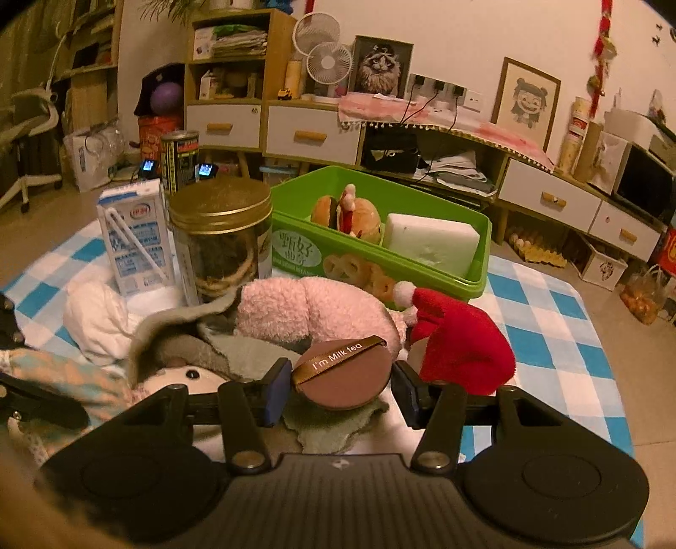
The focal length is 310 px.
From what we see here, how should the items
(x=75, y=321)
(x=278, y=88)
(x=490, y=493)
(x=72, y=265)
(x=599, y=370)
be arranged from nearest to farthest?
1. (x=490, y=493)
2. (x=75, y=321)
3. (x=599, y=370)
4. (x=72, y=265)
5. (x=278, y=88)

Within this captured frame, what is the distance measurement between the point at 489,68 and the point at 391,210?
44.08 inches

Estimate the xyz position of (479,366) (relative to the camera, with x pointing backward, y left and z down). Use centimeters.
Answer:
(-16.8, -8.1, 4.2)

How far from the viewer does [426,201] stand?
0.405 meters

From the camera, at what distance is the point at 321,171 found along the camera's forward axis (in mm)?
422

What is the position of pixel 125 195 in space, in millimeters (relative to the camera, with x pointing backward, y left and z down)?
(-219, 188, -86)

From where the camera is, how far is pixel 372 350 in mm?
145

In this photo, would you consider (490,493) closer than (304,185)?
Yes

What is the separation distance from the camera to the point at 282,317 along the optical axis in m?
0.199

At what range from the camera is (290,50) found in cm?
99.3

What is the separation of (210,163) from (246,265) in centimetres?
121.9

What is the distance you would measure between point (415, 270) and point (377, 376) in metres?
0.130

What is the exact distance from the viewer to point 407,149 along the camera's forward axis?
100.5 cm

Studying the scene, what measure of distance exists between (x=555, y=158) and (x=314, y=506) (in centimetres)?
158.2

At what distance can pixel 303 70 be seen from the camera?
3.400 ft

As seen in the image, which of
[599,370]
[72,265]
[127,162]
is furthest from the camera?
[127,162]

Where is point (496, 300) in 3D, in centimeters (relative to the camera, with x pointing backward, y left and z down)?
(-33.9, -18.4, 0.8)

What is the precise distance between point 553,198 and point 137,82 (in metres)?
2.110

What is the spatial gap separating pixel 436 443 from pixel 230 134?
1.300 meters

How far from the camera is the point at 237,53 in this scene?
0.865 metres

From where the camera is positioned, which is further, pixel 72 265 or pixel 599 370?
pixel 72 265

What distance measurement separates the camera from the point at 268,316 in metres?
0.197

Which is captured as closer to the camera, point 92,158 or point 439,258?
point 439,258
